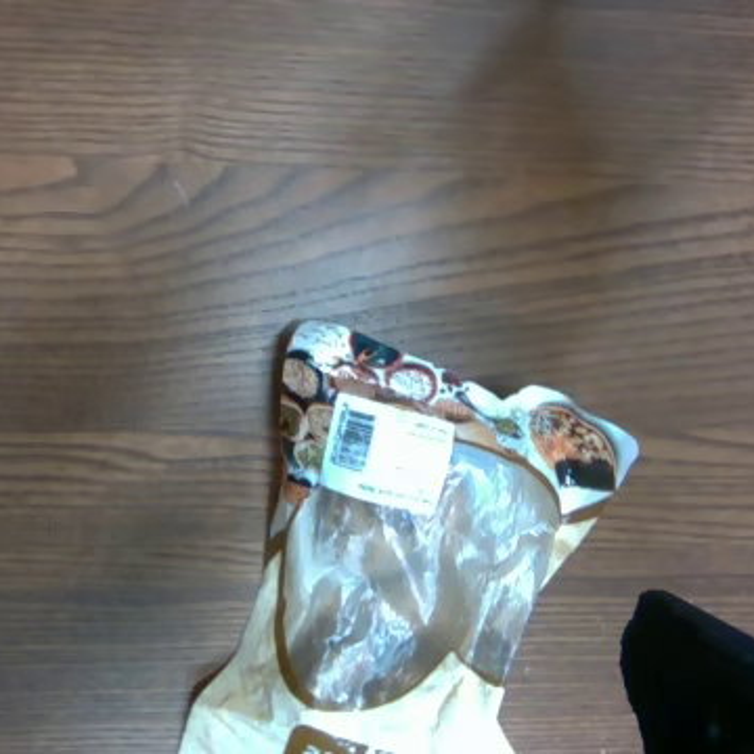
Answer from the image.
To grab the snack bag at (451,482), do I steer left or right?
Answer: Right.
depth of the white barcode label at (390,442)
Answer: 27.1 cm.
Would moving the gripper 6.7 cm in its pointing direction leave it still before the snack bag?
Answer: Yes.
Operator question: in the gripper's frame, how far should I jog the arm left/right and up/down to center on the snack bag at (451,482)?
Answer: Right by 6.1 cm; down by 8.4 cm.
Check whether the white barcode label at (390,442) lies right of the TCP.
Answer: Yes.
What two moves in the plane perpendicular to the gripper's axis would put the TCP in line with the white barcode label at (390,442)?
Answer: Right by 3.6 cm; down by 6.9 cm.
